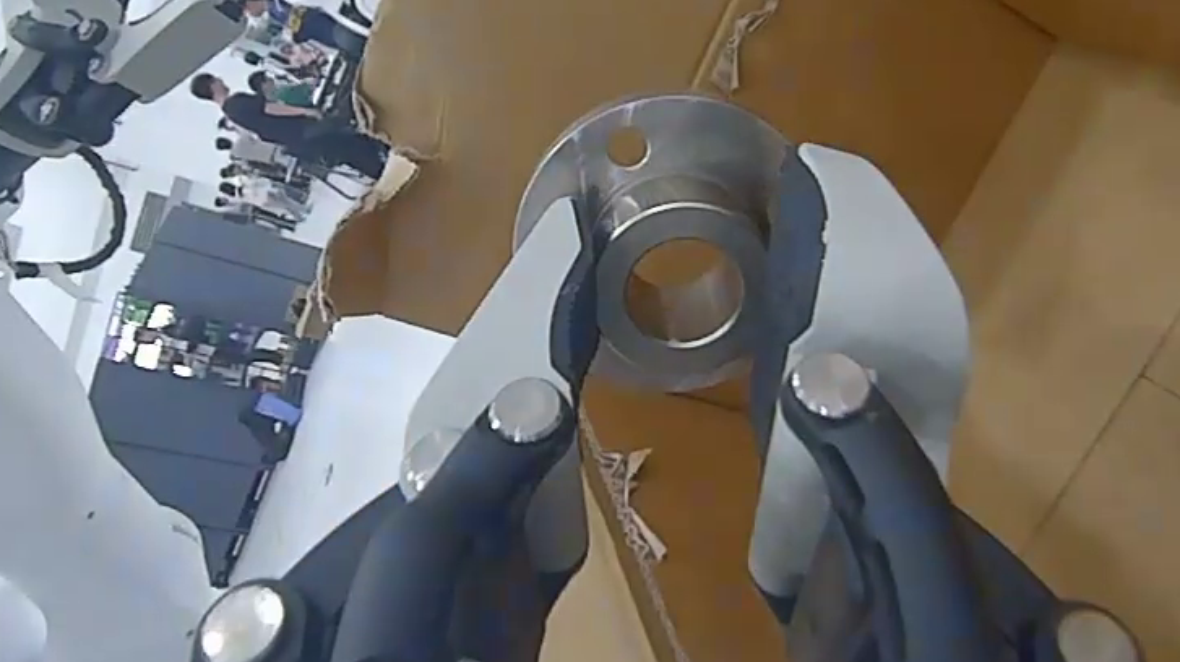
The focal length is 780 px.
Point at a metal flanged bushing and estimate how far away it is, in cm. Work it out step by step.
Position in the image: (669, 184)
Endpoints: (623, 380), (665, 96)
Apparent size = sqrt((665 - 623)**2 + (380 - 96)**2) = 287 px
Physical size ~ 5.0 cm
Distance from the camera = focal length * physical size / apparent size = 780 * 5.0 / 287 = 13.6 cm
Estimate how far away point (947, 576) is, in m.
0.069
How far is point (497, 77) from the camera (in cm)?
28.4
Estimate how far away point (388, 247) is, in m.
0.291
